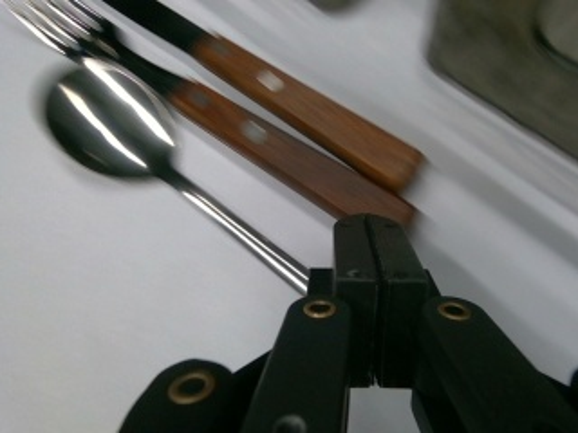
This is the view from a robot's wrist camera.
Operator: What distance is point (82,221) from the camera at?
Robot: About 14.4 centimetres.
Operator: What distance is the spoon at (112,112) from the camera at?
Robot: About 15.9 centimetres.
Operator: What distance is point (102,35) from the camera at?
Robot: About 17.4 centimetres.
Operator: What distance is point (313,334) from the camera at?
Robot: About 6.3 centimetres.
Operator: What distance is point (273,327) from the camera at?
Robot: About 11.8 centimetres.
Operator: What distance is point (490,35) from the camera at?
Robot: About 11.1 centimetres.
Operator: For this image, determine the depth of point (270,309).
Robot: Depth: 12.0 centimetres.
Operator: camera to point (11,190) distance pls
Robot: Somewhere near 15.4 centimetres.
